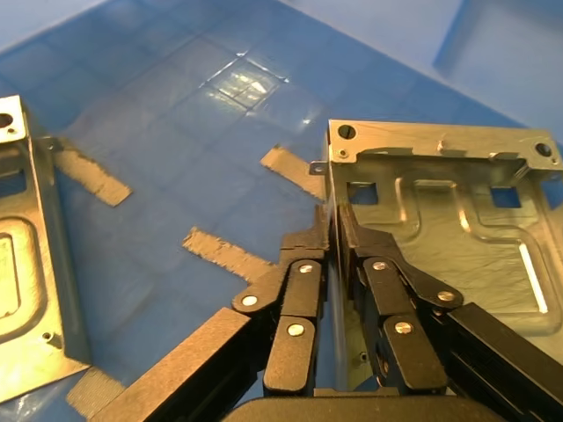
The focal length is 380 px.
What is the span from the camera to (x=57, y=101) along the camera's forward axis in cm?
22.7

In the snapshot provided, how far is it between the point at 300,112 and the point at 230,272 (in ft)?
0.35

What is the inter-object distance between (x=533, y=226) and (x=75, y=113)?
0.24 meters

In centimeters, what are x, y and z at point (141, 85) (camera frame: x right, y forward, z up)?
(-8.3, 23.6, 7.5)

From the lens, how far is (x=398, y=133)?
0.539 feet

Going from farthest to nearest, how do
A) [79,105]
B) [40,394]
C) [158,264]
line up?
[79,105]
[158,264]
[40,394]

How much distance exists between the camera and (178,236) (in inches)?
7.51

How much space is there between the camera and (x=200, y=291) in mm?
178

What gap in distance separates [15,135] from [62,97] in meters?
0.06

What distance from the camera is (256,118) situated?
0.23 m

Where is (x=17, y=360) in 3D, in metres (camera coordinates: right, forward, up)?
(-0.101, 0.154, -0.058)

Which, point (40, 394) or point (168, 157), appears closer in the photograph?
point (40, 394)

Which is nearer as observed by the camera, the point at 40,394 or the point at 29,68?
the point at 40,394

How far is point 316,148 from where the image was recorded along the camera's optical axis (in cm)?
21.9

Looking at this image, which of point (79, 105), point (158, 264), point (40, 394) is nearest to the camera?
point (40, 394)

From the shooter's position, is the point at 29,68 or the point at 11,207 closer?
the point at 11,207

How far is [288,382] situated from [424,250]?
0.352ft

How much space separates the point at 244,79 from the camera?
242mm

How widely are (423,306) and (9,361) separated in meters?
0.16

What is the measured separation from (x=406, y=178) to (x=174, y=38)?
0.595ft

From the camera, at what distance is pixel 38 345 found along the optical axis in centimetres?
15.6

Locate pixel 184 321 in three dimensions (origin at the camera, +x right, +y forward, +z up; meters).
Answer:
(-0.042, 0.171, -0.048)

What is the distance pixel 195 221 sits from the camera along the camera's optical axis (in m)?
0.20
